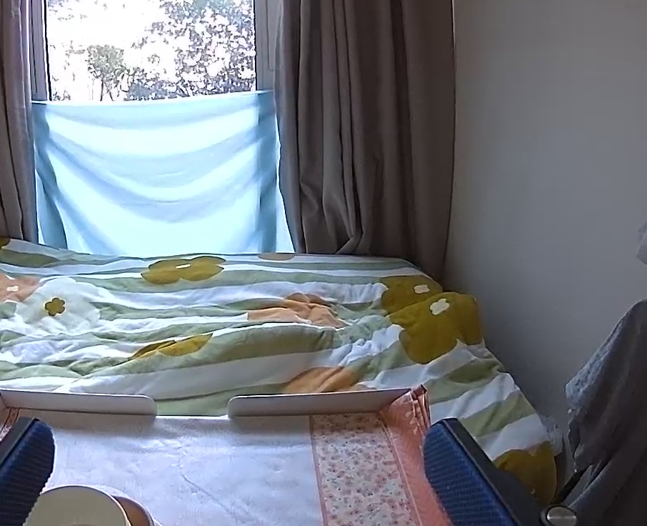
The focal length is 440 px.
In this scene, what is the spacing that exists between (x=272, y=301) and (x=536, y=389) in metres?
0.790

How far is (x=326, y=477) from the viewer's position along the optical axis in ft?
1.602

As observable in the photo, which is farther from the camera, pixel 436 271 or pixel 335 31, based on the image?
pixel 436 271

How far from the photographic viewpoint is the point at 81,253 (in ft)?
4.927

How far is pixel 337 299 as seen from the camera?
1257mm

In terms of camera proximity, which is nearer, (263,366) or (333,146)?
(263,366)

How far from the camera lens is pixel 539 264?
3.640 feet

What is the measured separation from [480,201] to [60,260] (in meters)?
1.501

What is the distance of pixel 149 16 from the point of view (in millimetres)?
1428

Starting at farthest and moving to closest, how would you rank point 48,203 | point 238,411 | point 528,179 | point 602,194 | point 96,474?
point 48,203, point 528,179, point 602,194, point 238,411, point 96,474

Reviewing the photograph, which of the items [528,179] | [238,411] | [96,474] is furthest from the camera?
[528,179]

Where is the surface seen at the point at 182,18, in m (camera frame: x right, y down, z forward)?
(-0.502, -0.973, 1.464)

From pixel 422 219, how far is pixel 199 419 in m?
1.238

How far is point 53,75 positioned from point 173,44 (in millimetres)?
502

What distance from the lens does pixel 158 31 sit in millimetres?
1459

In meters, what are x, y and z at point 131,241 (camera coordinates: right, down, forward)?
(-0.765, -0.093, 1.639)

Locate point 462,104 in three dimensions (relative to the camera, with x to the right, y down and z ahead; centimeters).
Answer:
(51.8, -56.6, 146.2)

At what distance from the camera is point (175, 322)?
3.576ft

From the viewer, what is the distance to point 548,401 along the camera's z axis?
1.030 metres

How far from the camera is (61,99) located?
4.710 ft

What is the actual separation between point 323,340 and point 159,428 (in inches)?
21.21

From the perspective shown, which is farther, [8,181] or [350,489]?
[8,181]

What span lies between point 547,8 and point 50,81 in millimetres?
1750
